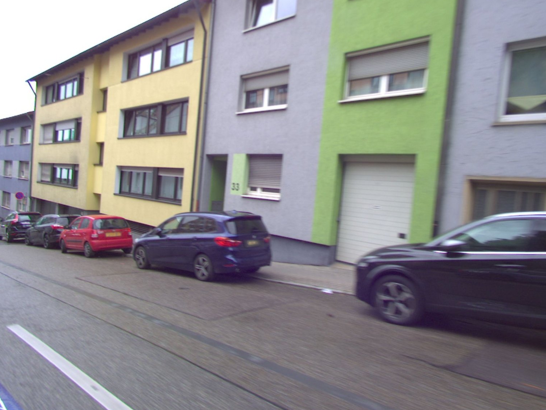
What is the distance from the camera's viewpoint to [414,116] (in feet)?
27.1

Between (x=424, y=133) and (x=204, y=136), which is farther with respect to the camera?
(x=204, y=136)

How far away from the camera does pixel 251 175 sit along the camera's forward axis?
12.0 metres

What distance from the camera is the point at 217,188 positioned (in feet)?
45.6

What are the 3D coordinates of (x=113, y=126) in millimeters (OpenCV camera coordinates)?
(-8153, -3916, 18573)

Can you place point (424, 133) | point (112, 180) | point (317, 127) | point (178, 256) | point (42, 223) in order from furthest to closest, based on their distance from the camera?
point (112, 180) > point (42, 223) > point (317, 127) > point (178, 256) > point (424, 133)

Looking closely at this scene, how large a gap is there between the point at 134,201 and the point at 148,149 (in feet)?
8.56

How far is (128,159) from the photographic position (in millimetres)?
17458

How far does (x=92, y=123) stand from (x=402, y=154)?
1837cm

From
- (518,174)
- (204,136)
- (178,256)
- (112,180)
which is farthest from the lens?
(112,180)

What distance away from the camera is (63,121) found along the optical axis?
24.4 m

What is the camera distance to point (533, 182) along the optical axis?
698 centimetres

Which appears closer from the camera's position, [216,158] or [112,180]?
[216,158]

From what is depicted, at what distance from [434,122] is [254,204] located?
5844 millimetres

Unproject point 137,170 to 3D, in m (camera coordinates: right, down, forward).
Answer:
(-6.80, -1.67, 18.17)

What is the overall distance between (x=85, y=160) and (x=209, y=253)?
16297 millimetres

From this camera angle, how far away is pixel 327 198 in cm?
980

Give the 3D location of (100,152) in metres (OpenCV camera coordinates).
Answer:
(-10.12, -2.99, 21.19)

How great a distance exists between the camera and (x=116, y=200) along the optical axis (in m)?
18.1

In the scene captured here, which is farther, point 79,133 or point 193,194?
point 79,133

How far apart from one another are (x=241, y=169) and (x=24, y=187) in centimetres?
2599

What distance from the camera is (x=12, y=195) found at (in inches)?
1259

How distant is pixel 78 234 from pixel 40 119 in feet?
59.9
